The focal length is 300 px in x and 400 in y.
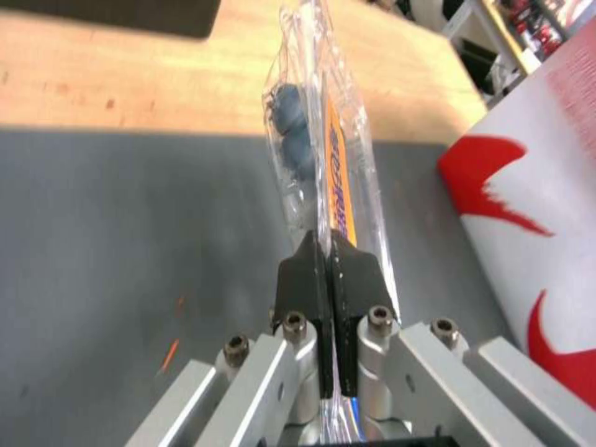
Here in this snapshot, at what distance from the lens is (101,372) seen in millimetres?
163

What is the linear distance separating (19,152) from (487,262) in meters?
0.46

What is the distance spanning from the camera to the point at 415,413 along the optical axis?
3.06 inches

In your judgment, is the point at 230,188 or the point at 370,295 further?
the point at 230,188

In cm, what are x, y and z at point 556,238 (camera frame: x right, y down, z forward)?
(26.9, 0.7, 30.7)

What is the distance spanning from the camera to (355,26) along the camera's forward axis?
1.581 feet

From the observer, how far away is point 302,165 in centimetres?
14.5

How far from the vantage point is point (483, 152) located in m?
0.38

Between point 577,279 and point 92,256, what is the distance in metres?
0.42

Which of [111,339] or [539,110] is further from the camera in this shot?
[539,110]

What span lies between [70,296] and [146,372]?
53mm

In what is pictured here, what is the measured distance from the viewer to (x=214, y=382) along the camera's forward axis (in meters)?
0.08

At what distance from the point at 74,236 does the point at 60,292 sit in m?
0.03

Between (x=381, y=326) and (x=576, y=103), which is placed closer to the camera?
(x=381, y=326)

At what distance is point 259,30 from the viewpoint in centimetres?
35.4

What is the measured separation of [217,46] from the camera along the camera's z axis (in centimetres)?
30.9

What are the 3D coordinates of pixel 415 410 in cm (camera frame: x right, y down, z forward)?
(3.1, 3.5, 7.7)

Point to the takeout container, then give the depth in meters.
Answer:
[338, 180], 0.145 meters
